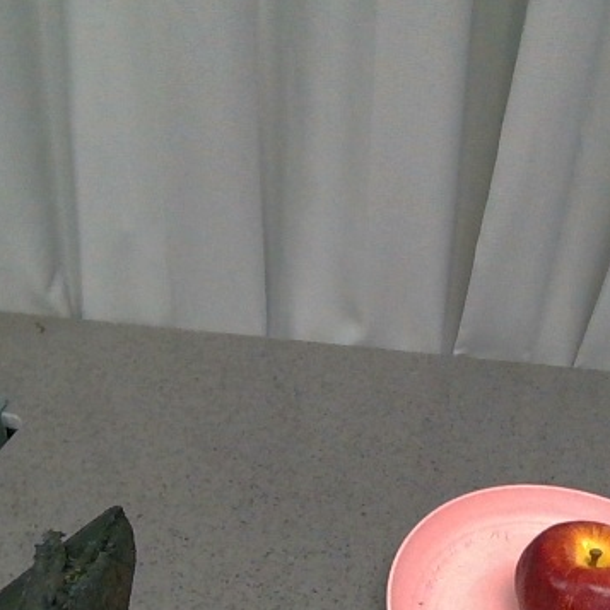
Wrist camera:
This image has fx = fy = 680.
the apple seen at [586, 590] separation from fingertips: 301 mm
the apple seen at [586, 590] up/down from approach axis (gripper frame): down by 203 mm
